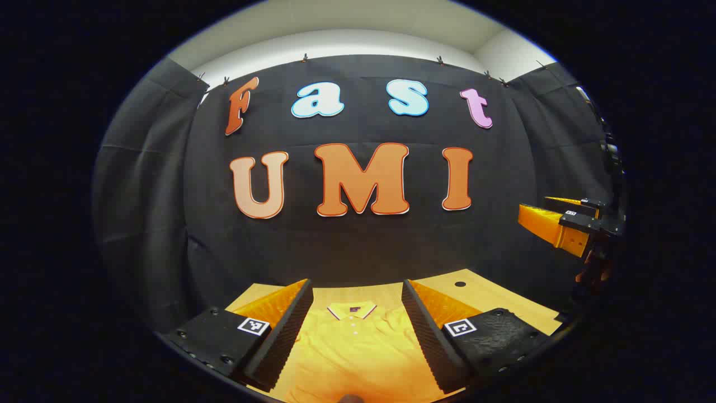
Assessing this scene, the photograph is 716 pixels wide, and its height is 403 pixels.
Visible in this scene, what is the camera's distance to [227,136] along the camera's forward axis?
0.682m

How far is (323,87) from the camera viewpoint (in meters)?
0.668

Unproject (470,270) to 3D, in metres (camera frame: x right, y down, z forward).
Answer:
(0.601, 0.395, 0.760)

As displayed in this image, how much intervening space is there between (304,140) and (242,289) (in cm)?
89.6

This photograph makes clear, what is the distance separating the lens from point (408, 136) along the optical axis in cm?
69.1

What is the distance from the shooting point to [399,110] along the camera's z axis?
0.677 meters

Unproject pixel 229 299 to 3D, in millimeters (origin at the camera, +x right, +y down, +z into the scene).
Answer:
(-711, 588, 662)

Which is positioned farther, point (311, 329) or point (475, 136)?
point (475, 136)

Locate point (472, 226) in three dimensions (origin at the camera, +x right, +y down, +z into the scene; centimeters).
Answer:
(55.4, 11.8, 73.2)

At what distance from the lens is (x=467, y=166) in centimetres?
70.3

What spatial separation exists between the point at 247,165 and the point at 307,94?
47.2 centimetres

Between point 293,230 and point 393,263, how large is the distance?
465 mm

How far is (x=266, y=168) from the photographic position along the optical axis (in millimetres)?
700

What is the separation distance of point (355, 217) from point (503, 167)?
2.783 ft

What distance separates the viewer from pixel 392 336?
15.18 inches

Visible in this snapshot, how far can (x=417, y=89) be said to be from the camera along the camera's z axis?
2.202 ft

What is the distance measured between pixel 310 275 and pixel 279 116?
2.778ft

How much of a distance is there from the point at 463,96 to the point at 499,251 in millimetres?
992

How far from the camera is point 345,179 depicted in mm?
698

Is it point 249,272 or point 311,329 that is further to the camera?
point 249,272

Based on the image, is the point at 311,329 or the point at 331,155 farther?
the point at 331,155
